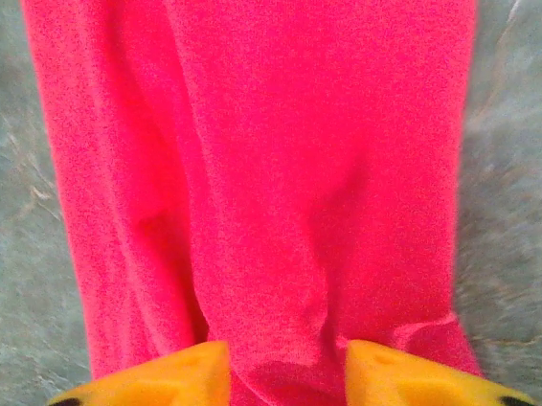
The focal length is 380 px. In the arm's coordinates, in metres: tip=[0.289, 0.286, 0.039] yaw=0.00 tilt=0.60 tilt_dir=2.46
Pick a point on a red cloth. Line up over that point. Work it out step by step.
Red cloth: at (256, 144)
Going straight down, the gripper lands at: (312, 336)
Gap right in the image ≈ -0.017 m
Gap up in the image ≈ 0.055 m
Image right, in the arm's axes = (cos(yaw), sin(yaw)) = (cos(0.00), sin(0.00)) = (1.000, 0.000)
Image up, in the arm's axes = (-sin(yaw), cos(yaw)) = (0.000, 1.000)
Move = gap right * image right + gap up * image up = -0.017 * (1.000, 0.000) + 0.055 * (0.000, 1.000) = (-0.017, 0.055) m
New position = tip + move = (0.289, 0.286) + (-0.017, 0.055) = (0.272, 0.341) m
Distance to move = sqrt((-0.017)^2 + 0.055^2) = 0.058 m
Already lined up (within 0.02 m)? 0.058 >= 0.02, so no
